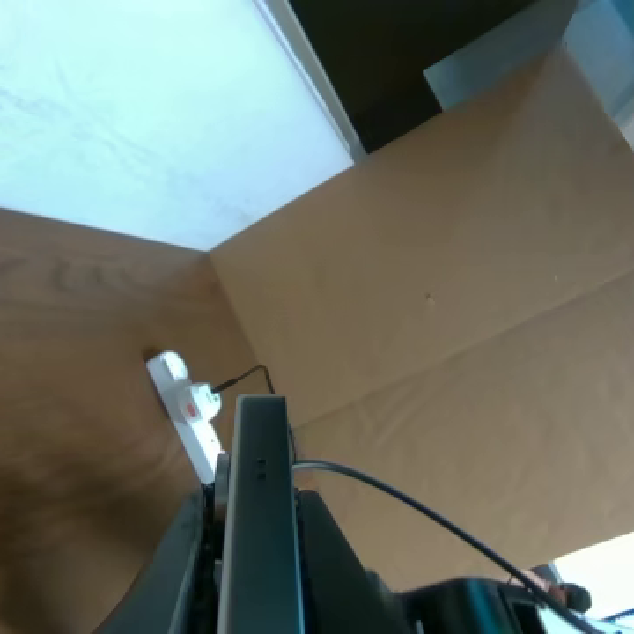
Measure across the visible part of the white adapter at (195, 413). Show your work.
True span ≈ 6.8 cm
Edges: (174, 423), (221, 402)
Apparent span = sqrt((221 - 174)^2 + (423 - 402)^2) = 51 px
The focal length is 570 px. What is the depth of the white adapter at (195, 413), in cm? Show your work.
Depth = focal length * true span / apparent span = 570 * 6.8 / 51 = 76.0 cm
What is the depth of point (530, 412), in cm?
102.4
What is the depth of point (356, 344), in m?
1.132
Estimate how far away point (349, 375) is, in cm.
113.7
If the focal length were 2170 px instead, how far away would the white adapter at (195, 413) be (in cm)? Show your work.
Depth = focal length * true span / apparent span = 2170 * 6.8 / 51 = 289.3 cm
